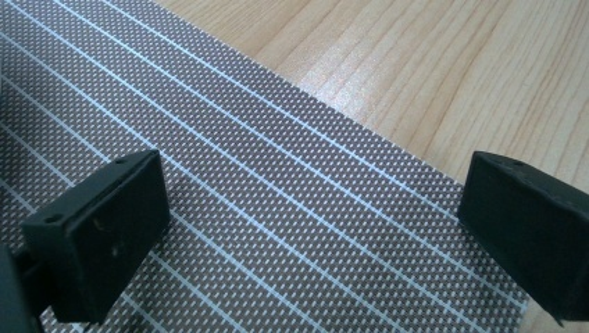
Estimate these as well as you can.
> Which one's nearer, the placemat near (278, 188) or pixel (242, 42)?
the placemat near (278, 188)
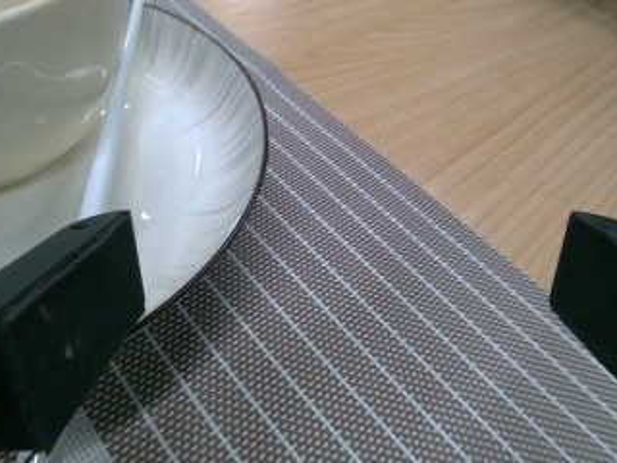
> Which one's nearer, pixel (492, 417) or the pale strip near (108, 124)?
pixel (492, 417)
